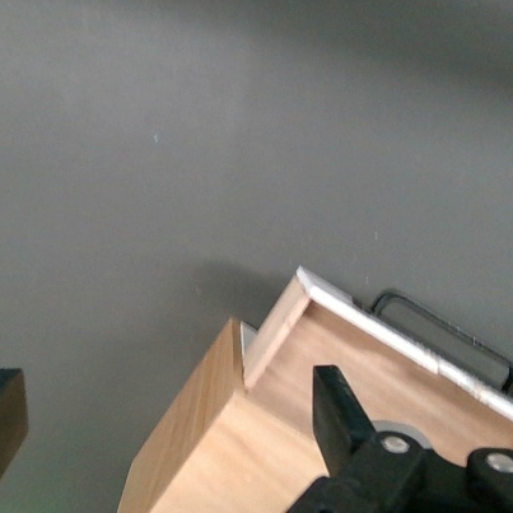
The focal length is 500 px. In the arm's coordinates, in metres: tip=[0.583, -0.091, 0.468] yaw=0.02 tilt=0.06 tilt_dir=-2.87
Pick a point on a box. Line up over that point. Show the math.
Box: pixel (211, 435)
Where the gripper would land: (216, 223)
Error right in the image: about 0.001 m
Error up in the image: about -0.170 m
Image right, in the arm's axes = (cos(yaw), sin(yaw)) = (cos(0.02), sin(0.02)) = (1.000, 0.020)
Image up, in the arm's axes = (-sin(yaw), cos(yaw)) = (-0.020, 1.000)
Move = error right * image right + error up * image up = 0.001 * (1.000, 0.020) + (-0.170) * (-0.020, 1.000) = (0.004, -0.170) m
Target = tip + move = (0.583, -0.091) + (0.004, -0.170) = (0.587, -0.261) m
Length of the move = sqrt(0.004^2 + (-0.170)^2) = 0.170 m
Lined up already (within 0.02 m)? 0.170 >= 0.02, so no
